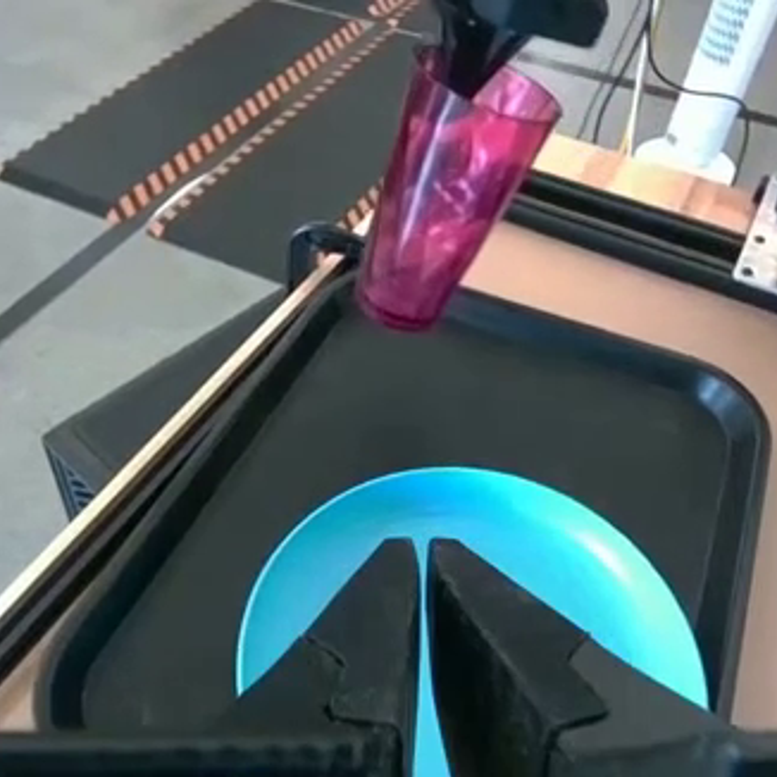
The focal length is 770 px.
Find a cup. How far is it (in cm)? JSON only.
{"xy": [470, 141], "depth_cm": 42.2}
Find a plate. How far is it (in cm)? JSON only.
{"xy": [532, 532], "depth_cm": 49.4}
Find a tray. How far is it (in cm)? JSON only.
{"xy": [523, 394], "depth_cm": 59.7}
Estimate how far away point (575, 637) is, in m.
0.075
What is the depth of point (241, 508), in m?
0.521
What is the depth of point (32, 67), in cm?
277.0
